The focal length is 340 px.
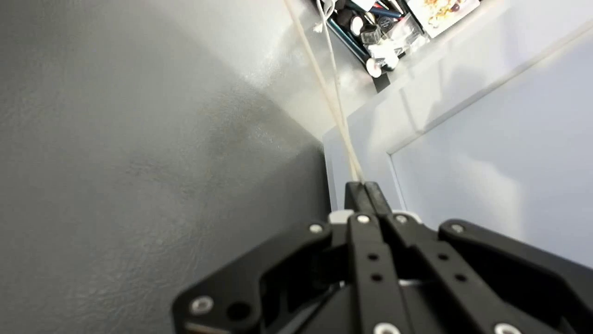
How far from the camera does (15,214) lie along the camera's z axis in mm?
148

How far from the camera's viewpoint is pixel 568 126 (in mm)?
185

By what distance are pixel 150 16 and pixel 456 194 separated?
0.279 metres

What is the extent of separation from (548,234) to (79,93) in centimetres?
26.9

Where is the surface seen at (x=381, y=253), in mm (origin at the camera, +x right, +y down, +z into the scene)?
(24, 25, 99)

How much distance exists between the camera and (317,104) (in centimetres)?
47.7

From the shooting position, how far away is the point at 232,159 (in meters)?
0.275

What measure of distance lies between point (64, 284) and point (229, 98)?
20.6cm

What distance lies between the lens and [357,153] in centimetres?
31.2

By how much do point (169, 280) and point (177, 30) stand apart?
0.739ft

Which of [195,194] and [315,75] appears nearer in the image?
[195,194]

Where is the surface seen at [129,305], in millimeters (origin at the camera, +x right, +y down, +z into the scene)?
(-81, 67, 164)

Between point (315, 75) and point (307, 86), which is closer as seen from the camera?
point (307, 86)

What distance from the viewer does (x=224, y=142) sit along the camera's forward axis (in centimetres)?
27.9

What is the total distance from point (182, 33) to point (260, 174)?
14.9cm

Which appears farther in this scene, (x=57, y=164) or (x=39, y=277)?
(x=57, y=164)

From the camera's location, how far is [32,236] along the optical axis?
0.148 meters

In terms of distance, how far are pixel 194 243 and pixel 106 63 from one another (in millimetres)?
134

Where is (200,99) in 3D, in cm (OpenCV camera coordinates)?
(-8.2, -5.6, 28.2)

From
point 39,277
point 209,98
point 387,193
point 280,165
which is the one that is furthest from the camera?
point 280,165

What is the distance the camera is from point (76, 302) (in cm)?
14.8

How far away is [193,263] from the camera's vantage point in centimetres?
20.1

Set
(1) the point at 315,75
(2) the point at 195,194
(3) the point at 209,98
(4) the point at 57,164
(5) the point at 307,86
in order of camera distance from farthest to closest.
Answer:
(1) the point at 315,75, (5) the point at 307,86, (3) the point at 209,98, (2) the point at 195,194, (4) the point at 57,164
